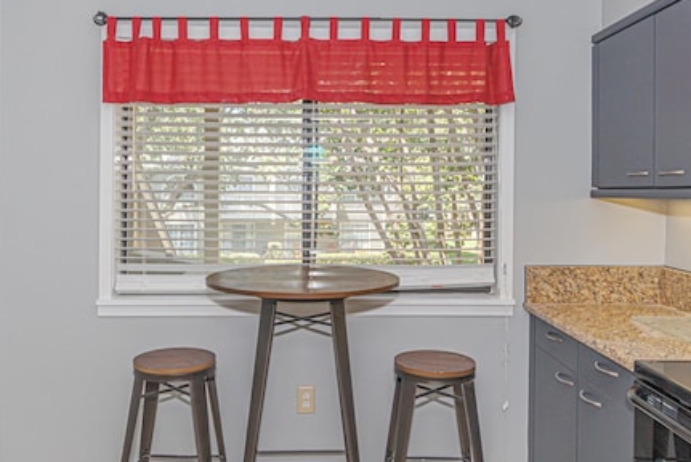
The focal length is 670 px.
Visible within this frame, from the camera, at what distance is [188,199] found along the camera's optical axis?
2.97m

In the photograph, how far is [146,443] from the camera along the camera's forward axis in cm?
274

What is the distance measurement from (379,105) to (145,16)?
3.60ft

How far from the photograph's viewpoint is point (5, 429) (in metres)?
2.96

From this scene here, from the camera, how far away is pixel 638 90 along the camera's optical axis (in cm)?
250

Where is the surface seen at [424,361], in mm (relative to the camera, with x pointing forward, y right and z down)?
(2610, 300, 499)

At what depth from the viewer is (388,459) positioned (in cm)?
278

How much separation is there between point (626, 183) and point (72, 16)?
95.3 inches

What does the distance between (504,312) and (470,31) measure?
126 cm

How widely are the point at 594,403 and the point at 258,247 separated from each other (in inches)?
58.5

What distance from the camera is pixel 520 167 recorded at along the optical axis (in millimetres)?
2995

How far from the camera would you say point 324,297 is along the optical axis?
2304 millimetres

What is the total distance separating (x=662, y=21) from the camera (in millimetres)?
2309

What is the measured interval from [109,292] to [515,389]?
1.85m

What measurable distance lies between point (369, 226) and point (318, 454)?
0.98 meters

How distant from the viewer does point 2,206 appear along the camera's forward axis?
114 inches

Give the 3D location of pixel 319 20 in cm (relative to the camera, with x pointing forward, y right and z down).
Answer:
(293, -11, -93)

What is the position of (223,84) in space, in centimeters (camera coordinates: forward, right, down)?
(287, -53, -64)
